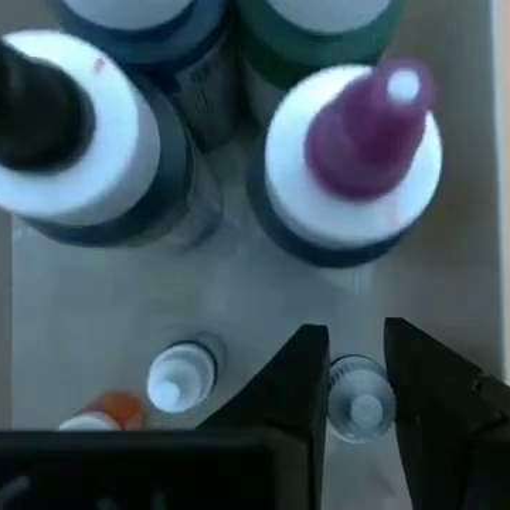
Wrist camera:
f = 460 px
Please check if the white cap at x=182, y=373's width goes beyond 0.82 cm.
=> yes
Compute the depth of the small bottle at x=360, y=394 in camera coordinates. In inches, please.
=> around 4 in
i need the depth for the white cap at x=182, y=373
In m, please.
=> around 0.13 m
